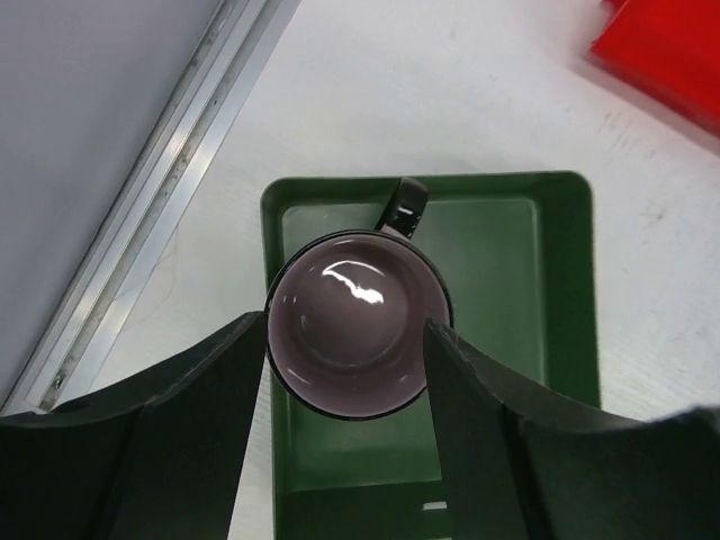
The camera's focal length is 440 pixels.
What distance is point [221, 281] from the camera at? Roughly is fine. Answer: ~11 inches.
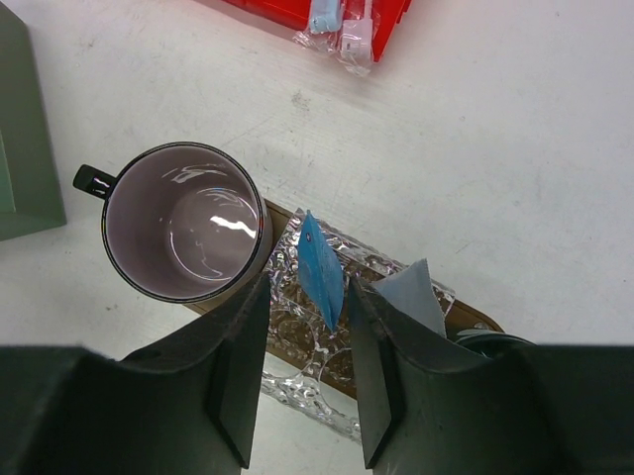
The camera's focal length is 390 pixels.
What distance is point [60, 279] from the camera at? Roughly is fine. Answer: ~13 inches.
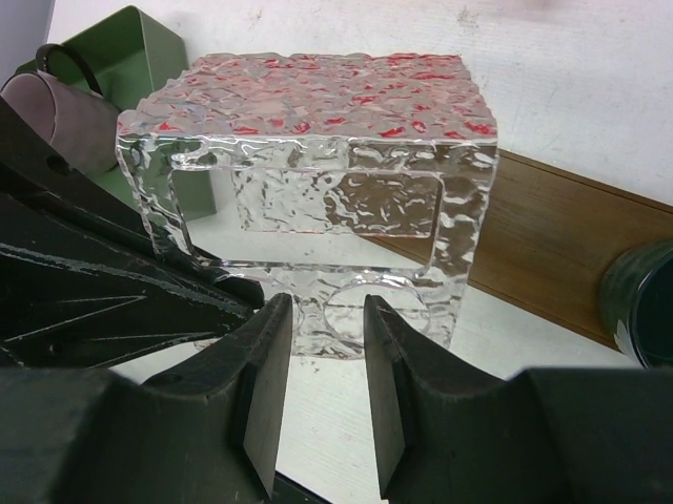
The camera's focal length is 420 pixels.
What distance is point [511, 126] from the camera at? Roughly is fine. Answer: ~13 inches.
